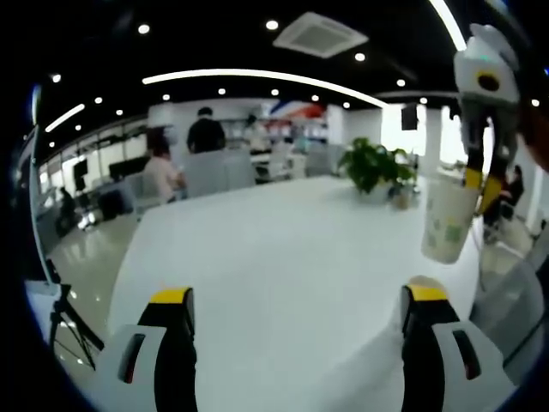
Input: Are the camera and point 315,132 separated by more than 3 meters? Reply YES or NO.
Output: YES
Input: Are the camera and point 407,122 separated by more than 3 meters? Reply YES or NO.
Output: NO
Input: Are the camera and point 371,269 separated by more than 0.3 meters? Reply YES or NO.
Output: YES
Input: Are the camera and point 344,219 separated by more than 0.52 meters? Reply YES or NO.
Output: YES
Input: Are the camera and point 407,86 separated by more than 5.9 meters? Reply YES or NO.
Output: NO
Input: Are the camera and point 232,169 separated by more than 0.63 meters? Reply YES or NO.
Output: YES
